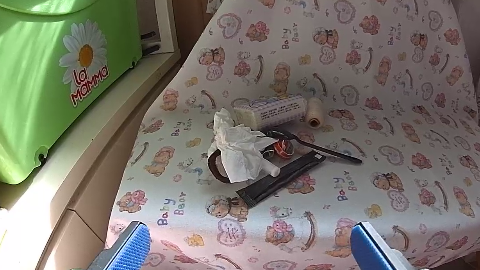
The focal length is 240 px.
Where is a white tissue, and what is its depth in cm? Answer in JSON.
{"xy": [241, 145], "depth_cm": 22.9}
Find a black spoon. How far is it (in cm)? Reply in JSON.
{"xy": [275, 133], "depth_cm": 26.6}
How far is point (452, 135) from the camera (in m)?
0.29
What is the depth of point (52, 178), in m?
0.22
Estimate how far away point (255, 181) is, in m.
0.24
